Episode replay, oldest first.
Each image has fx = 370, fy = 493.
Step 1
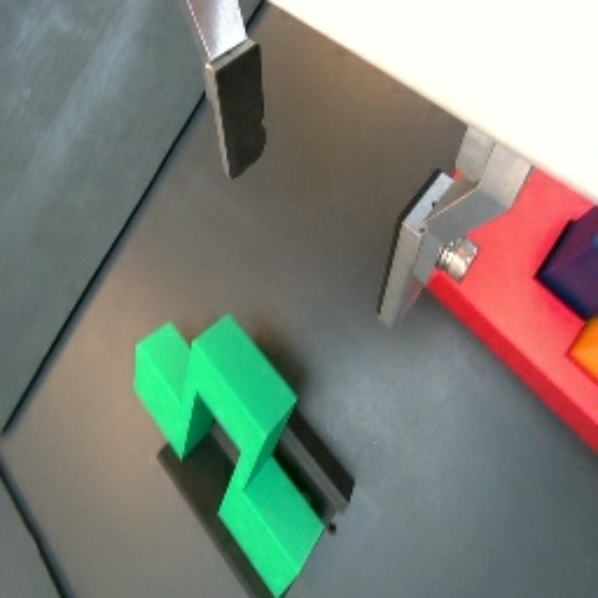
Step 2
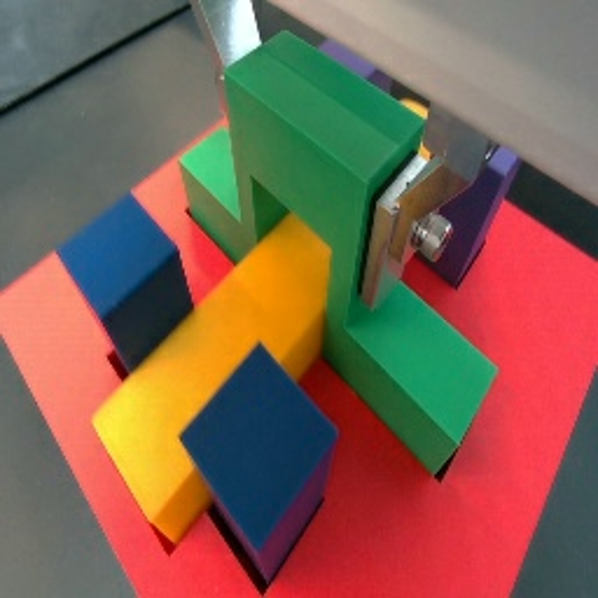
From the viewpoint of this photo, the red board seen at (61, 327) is 17 centimetres away.
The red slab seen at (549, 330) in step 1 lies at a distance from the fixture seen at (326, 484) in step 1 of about 15 centimetres.
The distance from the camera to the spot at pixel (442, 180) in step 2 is 10 centimetres.
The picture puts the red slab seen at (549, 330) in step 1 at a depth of 20 centimetres.
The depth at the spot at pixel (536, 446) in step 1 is 25 centimetres.
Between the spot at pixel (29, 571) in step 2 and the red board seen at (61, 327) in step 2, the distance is 9 centimetres.
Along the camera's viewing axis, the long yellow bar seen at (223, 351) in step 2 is 14 centimetres out.
